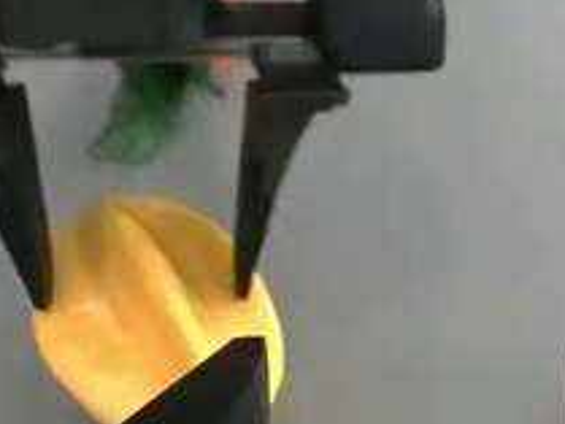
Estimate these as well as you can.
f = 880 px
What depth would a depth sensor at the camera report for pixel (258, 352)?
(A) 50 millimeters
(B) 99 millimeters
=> B
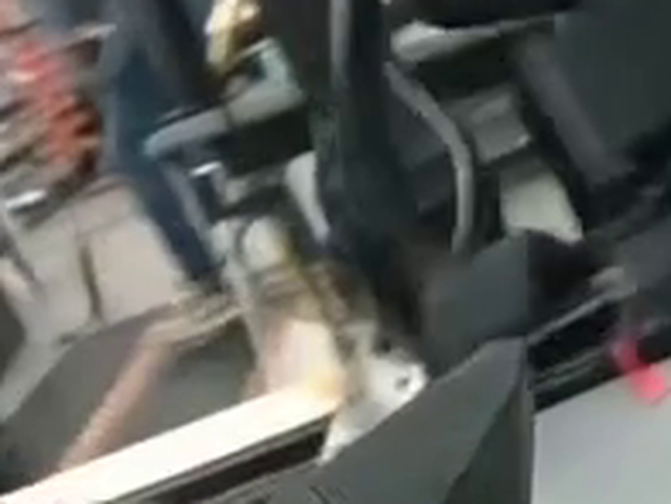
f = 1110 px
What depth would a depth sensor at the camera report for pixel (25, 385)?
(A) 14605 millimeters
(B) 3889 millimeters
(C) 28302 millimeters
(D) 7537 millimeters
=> B
